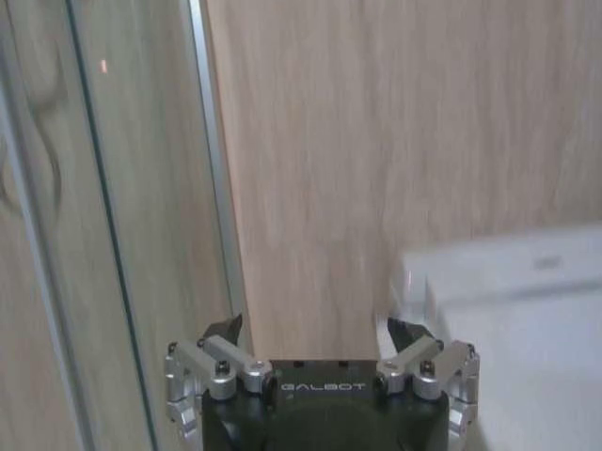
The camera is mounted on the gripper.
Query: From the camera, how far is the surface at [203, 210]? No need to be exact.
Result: ~69 cm
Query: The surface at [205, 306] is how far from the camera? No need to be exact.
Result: ~69 cm
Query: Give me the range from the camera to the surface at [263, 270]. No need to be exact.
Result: ~77 cm
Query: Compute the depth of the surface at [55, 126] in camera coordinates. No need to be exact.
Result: ~68 cm
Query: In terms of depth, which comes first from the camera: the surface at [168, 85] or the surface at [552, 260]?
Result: The surface at [552, 260]
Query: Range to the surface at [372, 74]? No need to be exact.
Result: ~68 cm
